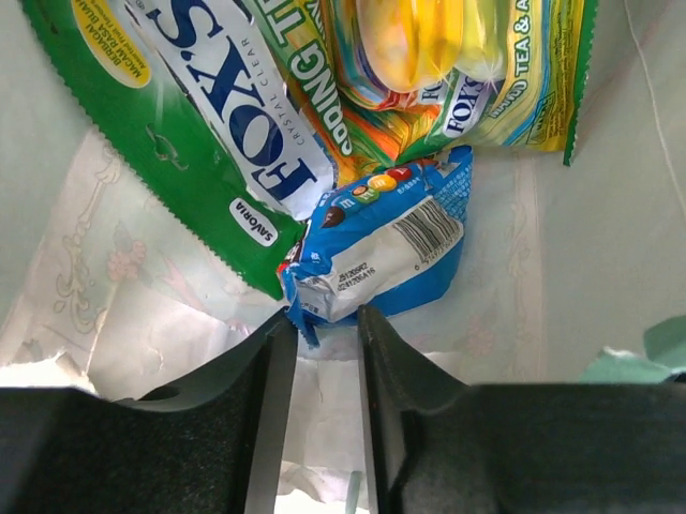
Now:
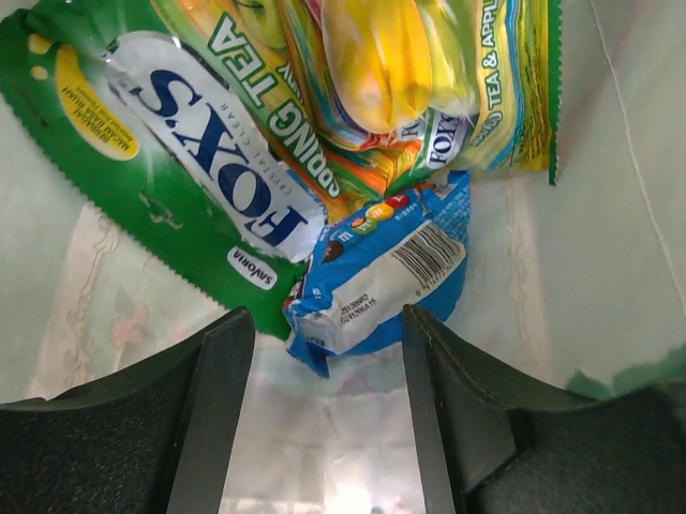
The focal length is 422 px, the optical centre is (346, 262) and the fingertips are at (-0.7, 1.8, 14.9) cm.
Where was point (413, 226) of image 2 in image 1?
[415, 200]
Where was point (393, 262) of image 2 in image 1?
[395, 234]
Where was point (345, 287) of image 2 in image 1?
[344, 254]
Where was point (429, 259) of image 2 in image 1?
[429, 234]
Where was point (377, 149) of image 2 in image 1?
[394, 111]
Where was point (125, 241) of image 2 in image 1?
[128, 175]
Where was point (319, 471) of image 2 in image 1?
[302, 432]
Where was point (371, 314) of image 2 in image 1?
[369, 283]
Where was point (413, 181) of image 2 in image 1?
[426, 149]
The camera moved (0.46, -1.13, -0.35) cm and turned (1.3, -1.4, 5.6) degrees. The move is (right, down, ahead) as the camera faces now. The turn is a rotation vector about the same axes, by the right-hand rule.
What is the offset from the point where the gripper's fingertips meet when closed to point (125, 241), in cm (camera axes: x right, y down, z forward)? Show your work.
Match in image 1: (128, 175)
Lens distortion: small
With the camera's turn undone = (128, 175) rotated by (-1.3, 1.4, -5.6) degrees = (135, 207)
Parallax in y = 207 - 241 = -34 px
Pixels from centre = 207 - 262 = -55 px
Depth = (focal length · move down - pixels from centre · move ahead) / parallax = (422 · (-1.13) - (-55) · (-0.35)) / (-34) = (-476.86 - 19.25) / (-34) = -496.11 / (-34) = 14.6 cm
Right of the camera = (x - centre x) · depth / focal length = (125 - 346) · 14.6 / 422 = -7.6 cm
Down from the camera = (y - centre y) · depth / focal length = (241 - 262) · 14.6 / 422 = -0.7 cm
From the fingertips = (right, down, depth) - fingertips = (-7.6, -0.7, 14.6) - (-0.7, 1.8, 14.9) = (-6.9, -2.5, -0.3) cm
Between the fingers? no
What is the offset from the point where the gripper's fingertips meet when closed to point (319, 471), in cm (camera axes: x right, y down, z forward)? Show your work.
Match in image 1: (302, 432)
Lens distortion: small
With the camera's turn undone = (302, 432) rotated by (-1.3, 1.4, -5.6) degrees = (329, 446)
Parallax in y = 446 - 471 = -25 px
Pixels from centre = 446 - 262 = 184 px
Depth = (focal length · move down - pixels from centre · move ahead) / parallax = (422 · (-1.13) - 184 · (-0.35)) / (-25) = (-476.86 - (-64.4)) / (-25) = -412.46 / (-25) = 16.5 cm
Right of the camera = (x - centre x) · depth / focal length = (319 - 346) · 16.5 / 422 = -1.1 cm
Down from the camera = (y - centre y) · depth / focal length = (471 - 262) · 16.5 / 422 = 8.2 cm
From the fingertips = (right, down, depth) - fingertips = (-1.1, 8.2, 16.5) - (-0.7, 1.8, 14.9) = (-0.4, 6.4, 1.6) cm
Between the fingers? no
